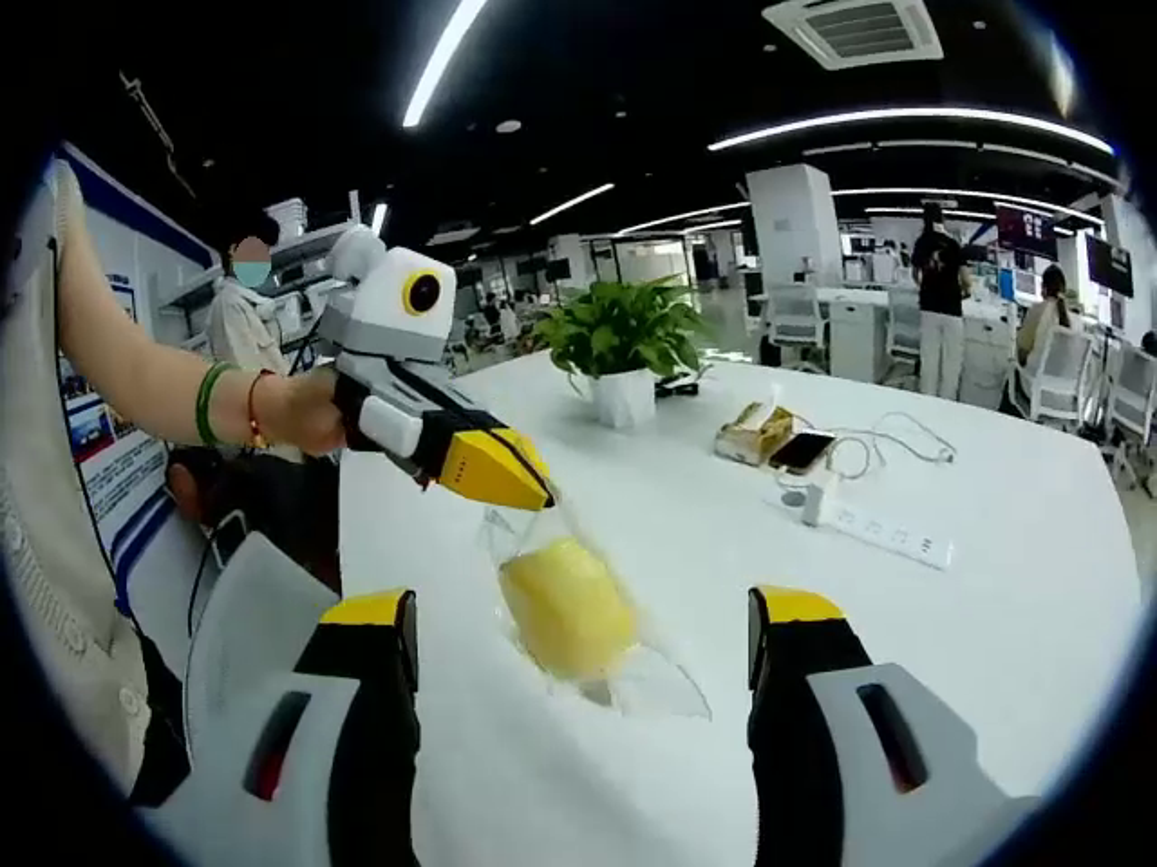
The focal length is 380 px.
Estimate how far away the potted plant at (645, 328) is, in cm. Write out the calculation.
Real size ≈ 25.2 cm
Opposite edges: (588, 376), (678, 301)
Size in pixels = √((678 − 588)² + (376 − 301)²) = 117 px
Depth = focal length × real size / size in pixels = 380 × 25.2 / 117 = 81.8 cm
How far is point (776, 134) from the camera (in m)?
2.842
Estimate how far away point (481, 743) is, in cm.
24.5
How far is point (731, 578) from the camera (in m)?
0.387
